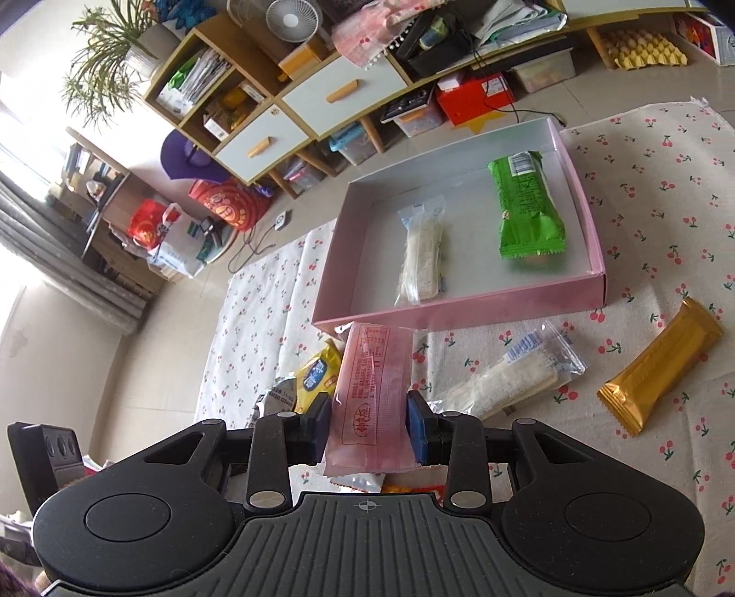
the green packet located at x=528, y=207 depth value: 0.23 metres.
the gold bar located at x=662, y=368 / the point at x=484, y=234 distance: 0.20 metres.
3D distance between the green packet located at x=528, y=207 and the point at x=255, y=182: 1.33 metres.
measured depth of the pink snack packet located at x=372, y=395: 0.13 metres.
